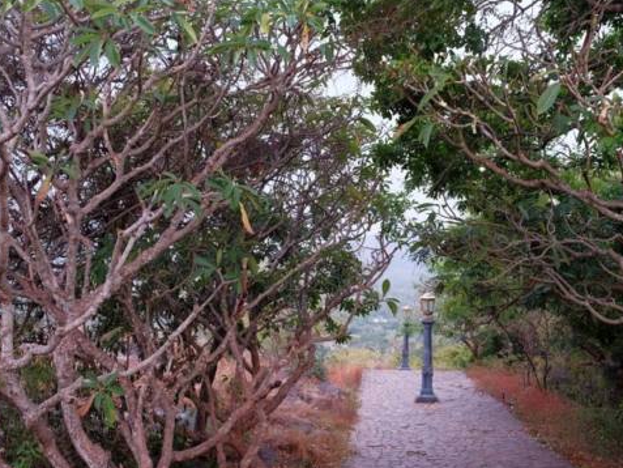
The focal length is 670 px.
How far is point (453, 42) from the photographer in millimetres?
5270

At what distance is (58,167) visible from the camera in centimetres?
352

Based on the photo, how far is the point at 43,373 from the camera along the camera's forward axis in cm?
548

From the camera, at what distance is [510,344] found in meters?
15.0

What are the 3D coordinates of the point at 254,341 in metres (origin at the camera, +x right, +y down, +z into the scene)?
(-0.54, 1.01, 6.25)

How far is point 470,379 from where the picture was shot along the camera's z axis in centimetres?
1686

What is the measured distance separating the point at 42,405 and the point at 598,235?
4.84 meters

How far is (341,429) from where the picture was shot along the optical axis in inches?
412

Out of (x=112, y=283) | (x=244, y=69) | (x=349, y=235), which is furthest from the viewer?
(x=349, y=235)

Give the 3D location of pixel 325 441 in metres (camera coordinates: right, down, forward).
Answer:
(0.21, 2.95, 9.40)

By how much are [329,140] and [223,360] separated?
3.91 m

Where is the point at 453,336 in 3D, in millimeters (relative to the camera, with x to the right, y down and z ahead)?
(3923, 2824, 18084)

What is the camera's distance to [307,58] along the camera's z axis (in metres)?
4.21

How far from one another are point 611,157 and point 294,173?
258 centimetres

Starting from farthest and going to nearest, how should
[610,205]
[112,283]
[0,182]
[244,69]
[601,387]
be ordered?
[601,387], [244,69], [610,205], [112,283], [0,182]

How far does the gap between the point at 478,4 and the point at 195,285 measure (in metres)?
3.09

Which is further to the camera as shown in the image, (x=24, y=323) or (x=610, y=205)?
(x=24, y=323)

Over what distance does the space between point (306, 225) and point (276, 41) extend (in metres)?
2.29

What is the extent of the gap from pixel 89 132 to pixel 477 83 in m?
2.71

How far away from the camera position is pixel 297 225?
224 inches

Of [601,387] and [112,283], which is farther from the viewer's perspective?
[601,387]

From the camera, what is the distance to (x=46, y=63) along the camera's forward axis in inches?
154
